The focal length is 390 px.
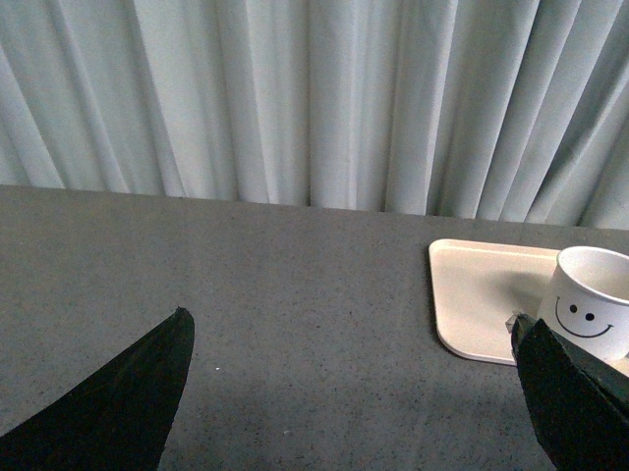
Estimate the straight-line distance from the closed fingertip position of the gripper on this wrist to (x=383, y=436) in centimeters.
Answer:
26.5

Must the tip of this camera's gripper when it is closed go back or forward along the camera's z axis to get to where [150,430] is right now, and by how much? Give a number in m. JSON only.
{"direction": "back", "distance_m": 0.021}

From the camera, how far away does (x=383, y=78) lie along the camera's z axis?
1.908 ft

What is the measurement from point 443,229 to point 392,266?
146 millimetres

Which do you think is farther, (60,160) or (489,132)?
(60,160)

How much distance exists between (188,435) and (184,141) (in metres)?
0.469

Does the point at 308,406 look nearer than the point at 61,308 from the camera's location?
Yes

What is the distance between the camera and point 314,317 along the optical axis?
0.441 m

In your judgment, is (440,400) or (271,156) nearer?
(440,400)

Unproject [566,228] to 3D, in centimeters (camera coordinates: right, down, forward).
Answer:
(41.1, -2.1, 63.3)

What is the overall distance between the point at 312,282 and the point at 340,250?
0.087 m

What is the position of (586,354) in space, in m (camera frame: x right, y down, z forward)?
(0.057, 0.024, 0.081)

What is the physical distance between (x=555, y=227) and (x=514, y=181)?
113mm

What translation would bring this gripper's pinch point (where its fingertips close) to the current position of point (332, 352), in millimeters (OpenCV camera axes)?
(10, 91, 295)

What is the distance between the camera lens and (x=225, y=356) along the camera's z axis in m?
0.390

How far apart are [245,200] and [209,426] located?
44.4 cm

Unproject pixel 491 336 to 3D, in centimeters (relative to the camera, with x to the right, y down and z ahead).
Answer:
(18.8, 10.0, 41.3)

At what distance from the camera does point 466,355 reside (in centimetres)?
38.2

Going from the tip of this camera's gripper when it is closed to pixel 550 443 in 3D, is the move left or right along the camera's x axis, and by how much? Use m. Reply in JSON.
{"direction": "right", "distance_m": 0.043}

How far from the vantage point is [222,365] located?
381mm

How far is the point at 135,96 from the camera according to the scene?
62.1 cm

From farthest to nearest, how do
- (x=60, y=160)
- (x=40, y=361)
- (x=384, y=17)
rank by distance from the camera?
(x=60, y=160)
(x=384, y=17)
(x=40, y=361)

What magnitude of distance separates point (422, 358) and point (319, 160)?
0.359 m

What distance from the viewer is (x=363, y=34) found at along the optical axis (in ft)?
1.760

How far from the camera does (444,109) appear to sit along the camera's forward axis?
0.582 metres

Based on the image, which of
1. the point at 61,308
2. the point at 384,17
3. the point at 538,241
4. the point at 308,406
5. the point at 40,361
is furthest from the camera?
the point at 538,241

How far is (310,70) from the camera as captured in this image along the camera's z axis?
568 millimetres
